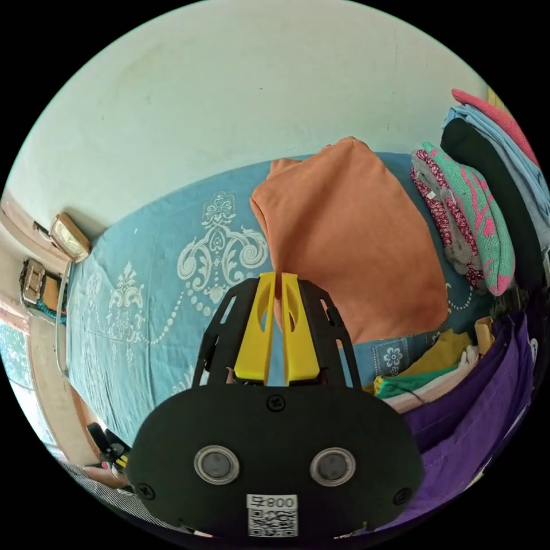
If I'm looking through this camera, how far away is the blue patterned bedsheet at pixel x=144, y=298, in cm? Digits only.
43.7
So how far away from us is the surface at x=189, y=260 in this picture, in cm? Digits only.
43.9
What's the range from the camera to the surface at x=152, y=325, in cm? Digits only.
40.3
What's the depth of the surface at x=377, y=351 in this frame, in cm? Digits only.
28.9
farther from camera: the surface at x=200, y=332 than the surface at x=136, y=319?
no
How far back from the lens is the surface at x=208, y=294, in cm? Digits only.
39.4
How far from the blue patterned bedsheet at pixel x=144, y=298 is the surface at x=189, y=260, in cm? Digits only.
22.9
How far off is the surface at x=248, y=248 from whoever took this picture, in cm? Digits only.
41.2
